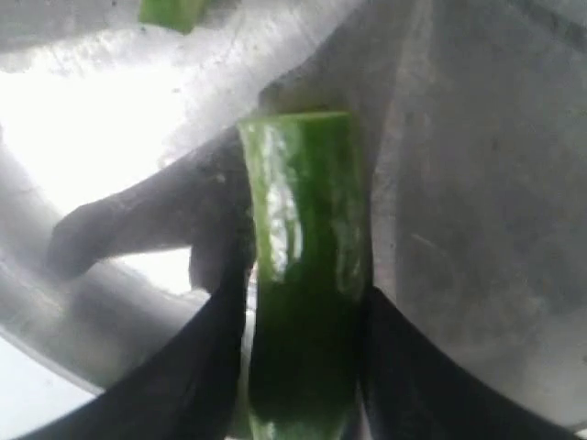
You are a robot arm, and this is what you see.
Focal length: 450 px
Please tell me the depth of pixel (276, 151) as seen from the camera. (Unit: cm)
approximately 9.1 cm
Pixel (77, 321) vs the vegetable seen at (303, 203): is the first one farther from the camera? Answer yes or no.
yes
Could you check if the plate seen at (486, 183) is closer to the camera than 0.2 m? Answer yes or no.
yes
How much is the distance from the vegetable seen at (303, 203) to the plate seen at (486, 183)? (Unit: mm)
approximately 51 mm
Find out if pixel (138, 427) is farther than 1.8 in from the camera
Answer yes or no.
yes
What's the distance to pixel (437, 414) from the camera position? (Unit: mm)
approximately 65 mm
